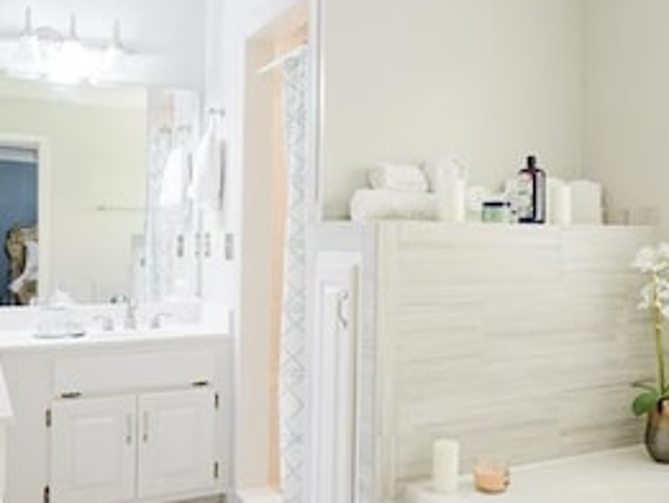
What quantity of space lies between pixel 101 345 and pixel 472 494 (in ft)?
6.04

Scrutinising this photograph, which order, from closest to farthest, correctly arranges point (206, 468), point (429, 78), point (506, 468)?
point (506, 468)
point (429, 78)
point (206, 468)

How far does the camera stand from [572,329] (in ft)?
8.34

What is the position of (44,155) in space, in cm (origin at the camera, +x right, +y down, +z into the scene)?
(-141, -49, 375)

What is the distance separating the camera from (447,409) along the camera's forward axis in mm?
2366

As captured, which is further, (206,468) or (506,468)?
(206,468)

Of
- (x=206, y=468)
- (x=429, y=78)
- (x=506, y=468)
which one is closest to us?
(x=506, y=468)

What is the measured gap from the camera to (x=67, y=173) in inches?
149

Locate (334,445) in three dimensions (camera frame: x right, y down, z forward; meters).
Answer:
(0.02, 0.67, 2.55)

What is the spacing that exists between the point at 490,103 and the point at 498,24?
1.10 feet

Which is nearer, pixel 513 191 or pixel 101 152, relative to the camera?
pixel 513 191

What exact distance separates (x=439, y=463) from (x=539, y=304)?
66 cm

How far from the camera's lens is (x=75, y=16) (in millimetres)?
3778

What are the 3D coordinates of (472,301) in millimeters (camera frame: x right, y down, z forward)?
(473, 164, 2385)

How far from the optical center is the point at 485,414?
2411 millimetres

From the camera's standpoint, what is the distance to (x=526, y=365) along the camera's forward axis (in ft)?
8.10

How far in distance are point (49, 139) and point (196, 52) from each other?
0.89 meters

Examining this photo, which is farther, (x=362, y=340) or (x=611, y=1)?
(x=611, y=1)

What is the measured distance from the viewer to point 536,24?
2.94 metres

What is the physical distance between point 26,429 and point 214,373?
31.7 inches

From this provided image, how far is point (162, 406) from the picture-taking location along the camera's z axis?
11.3 feet

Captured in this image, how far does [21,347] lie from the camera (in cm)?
323

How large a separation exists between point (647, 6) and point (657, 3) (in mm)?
53
